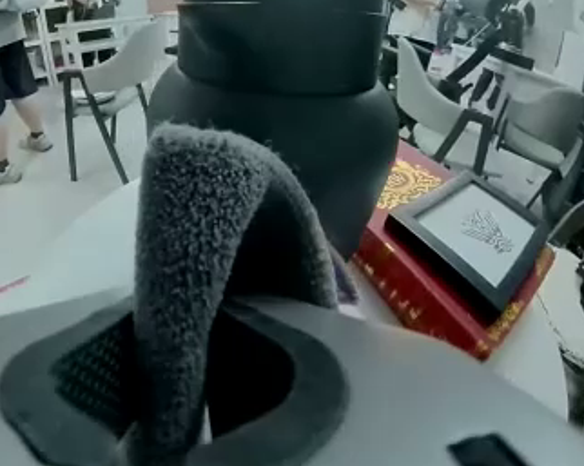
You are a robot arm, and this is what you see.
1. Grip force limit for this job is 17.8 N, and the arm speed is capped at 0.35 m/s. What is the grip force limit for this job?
The grip force limit is 17.8 N.
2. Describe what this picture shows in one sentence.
A fuzzy dark grey piece of material is held up close to the camera in front of a large dark container on a white table, with a thick book and a framed picture beside it and chairs in the background.
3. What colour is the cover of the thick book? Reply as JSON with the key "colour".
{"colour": "red"}
4. Determine the distance from the point at (82,174) to the grey cloth near (196,242). Answer in centimetres.
162.1
5. quick q: the grey cloth near (196,242) under 11 centimetres from the cam? (yes/no)
yes
6. Which is farther away in this picture, the point at (82,174) or the point at (95,44)?
point at (95,44)
7. depth of the point at (98,2)
Answer in centimetres.
137.7
